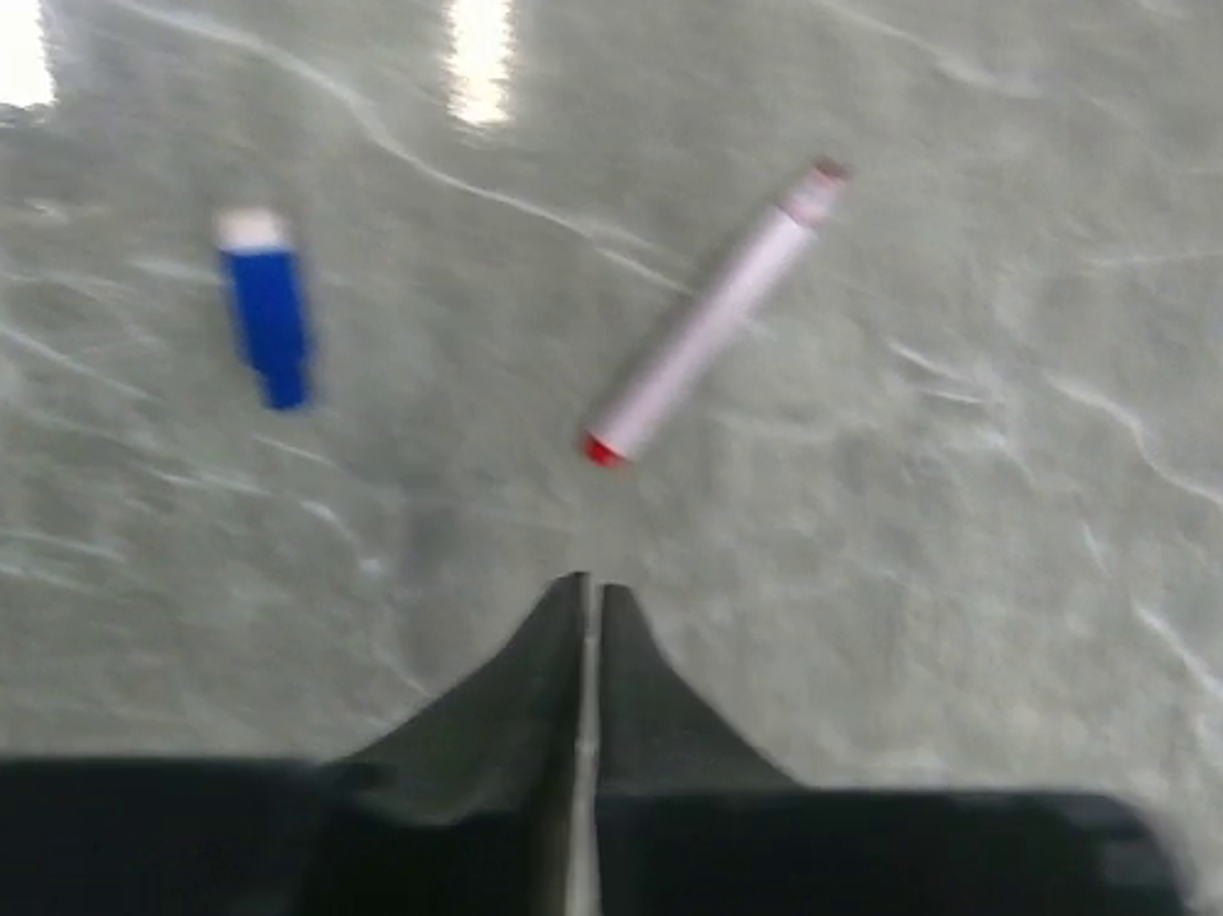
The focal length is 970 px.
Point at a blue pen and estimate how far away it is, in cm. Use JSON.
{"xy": [259, 261], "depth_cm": 18.1}
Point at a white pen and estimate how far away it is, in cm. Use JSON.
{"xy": [777, 241], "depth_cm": 21.7}
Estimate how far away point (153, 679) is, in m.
0.220
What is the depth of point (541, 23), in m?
0.188
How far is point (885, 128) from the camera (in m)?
0.221
